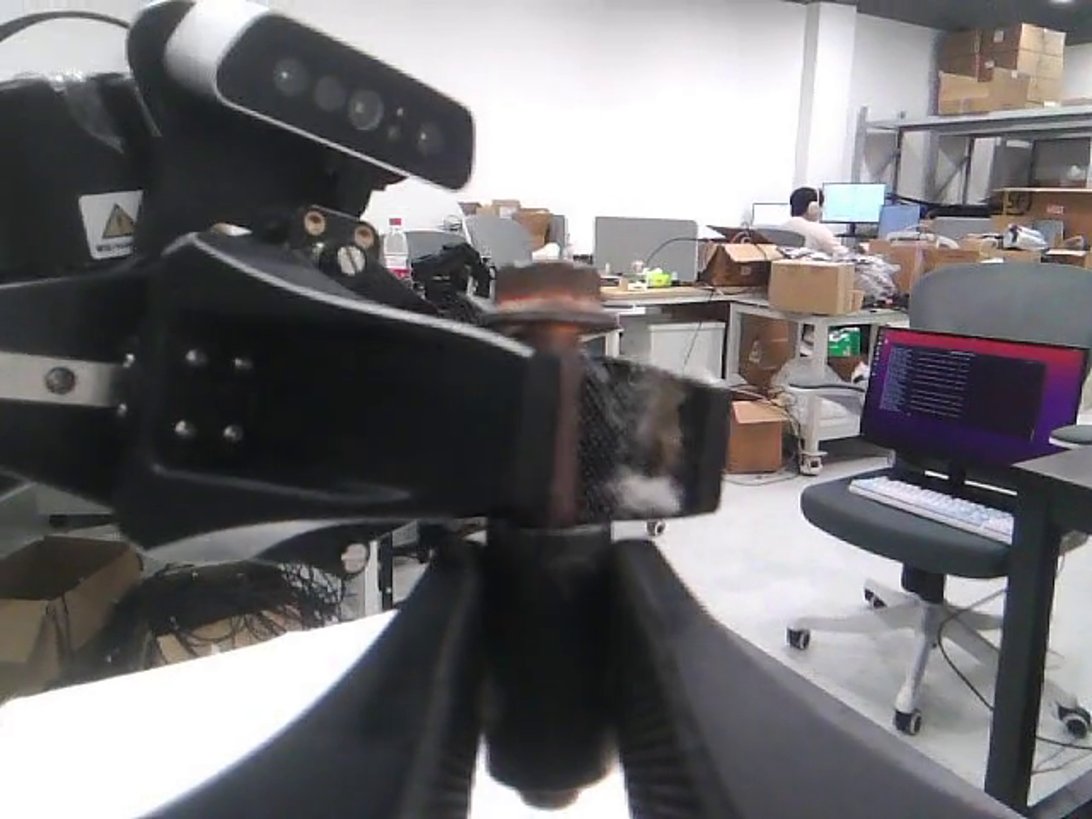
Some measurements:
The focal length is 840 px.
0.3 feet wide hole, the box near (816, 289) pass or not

Nope.

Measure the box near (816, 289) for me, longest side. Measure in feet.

1.1 feet.

